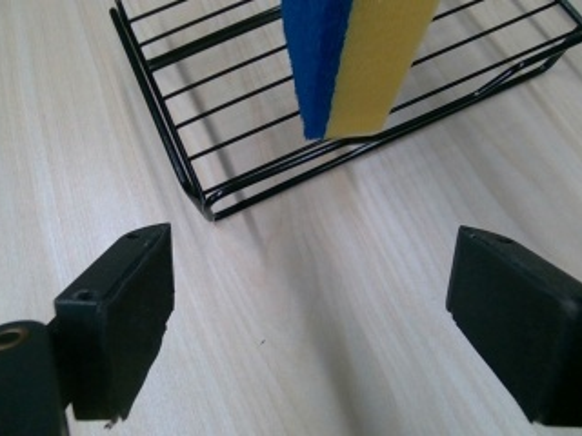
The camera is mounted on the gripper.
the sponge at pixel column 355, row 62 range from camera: 12.5 cm
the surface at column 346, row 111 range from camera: 14.9 cm
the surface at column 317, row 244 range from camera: 19.3 cm
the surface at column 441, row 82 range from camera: 22.0 cm
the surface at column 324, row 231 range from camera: 19.5 cm
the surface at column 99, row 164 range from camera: 21.1 cm
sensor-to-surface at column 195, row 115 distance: 21.8 cm
